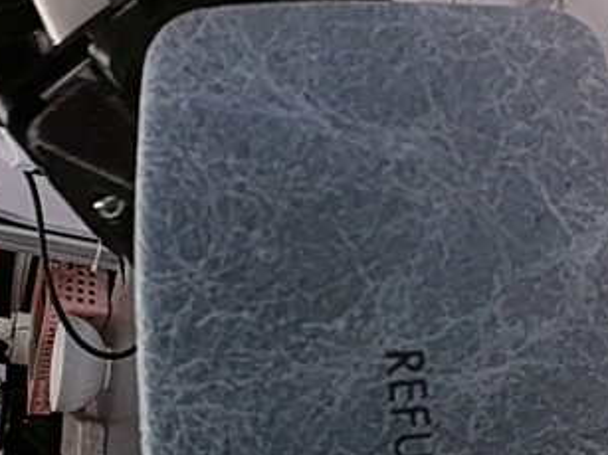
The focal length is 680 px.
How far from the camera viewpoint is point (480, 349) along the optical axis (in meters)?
0.080

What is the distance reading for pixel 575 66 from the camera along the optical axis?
8.6cm

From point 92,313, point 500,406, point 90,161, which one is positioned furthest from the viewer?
point 92,313

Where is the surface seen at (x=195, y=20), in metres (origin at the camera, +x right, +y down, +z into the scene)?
(-0.015, -0.028, 0.088)

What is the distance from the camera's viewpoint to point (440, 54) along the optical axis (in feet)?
0.284

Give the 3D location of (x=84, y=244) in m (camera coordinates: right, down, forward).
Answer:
(-0.276, 0.019, 0.820)

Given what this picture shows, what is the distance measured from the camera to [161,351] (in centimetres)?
8.1

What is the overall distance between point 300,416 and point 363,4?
2.14 inches

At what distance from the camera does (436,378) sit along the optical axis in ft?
0.260

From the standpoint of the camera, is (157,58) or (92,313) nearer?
(157,58)

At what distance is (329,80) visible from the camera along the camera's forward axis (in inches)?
3.40

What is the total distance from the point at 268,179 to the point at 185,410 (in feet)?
0.099

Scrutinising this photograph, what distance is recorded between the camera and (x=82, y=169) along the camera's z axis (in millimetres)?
146

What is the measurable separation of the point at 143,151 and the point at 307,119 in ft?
0.070

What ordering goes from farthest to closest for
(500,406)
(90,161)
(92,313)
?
(92,313) → (90,161) → (500,406)

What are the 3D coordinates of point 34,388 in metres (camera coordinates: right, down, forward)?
(-0.390, 0.223, 0.900)

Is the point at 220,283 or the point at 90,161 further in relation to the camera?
the point at 90,161

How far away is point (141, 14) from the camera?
0.539 ft

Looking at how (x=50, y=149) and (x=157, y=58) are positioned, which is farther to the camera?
(x=50, y=149)

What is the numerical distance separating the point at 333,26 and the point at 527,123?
0.029 m

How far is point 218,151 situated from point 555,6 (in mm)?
202

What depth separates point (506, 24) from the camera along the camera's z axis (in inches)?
3.45
